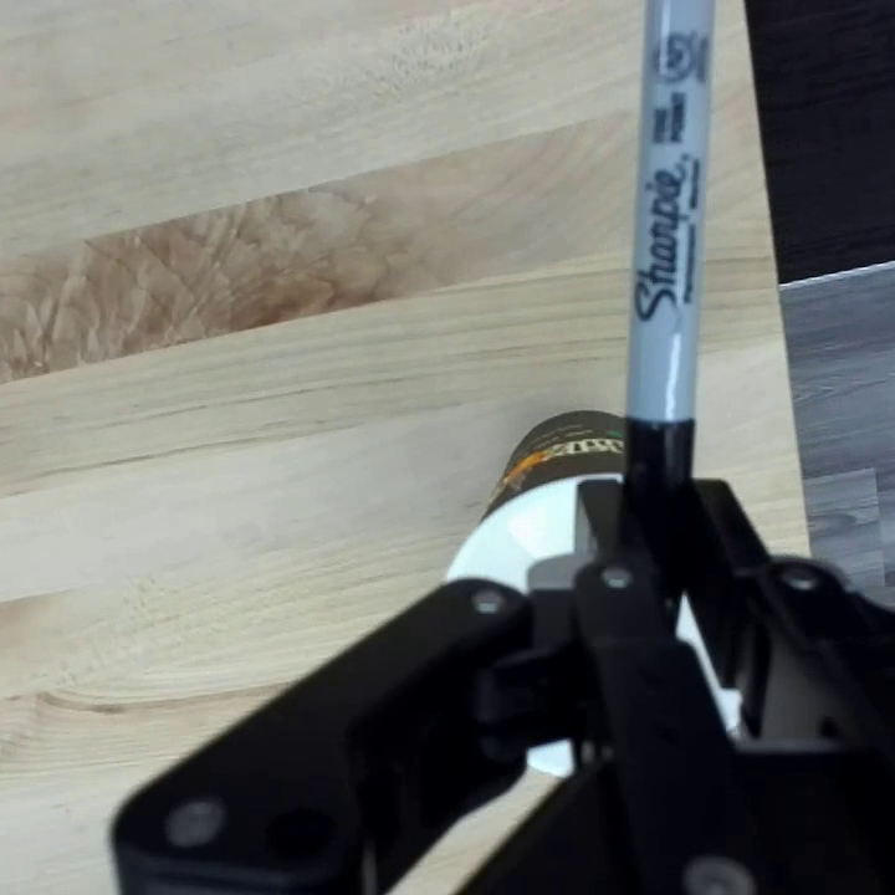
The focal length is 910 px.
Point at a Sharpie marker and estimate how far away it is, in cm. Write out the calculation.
Pixel: (670, 250)
Opposite edges: (635, 240), (701, 243)
Apparent size = sqrt((701 - 635)^2 + (243 - 240)^2) = 66 px
Actual size: about 1.1 cm
Depth = focal length * actual size / apparent size = 910 * 1.1 / 66 = 15.2 cm
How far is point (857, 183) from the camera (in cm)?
110.7
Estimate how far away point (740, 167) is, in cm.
30.0
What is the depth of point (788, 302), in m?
1.159
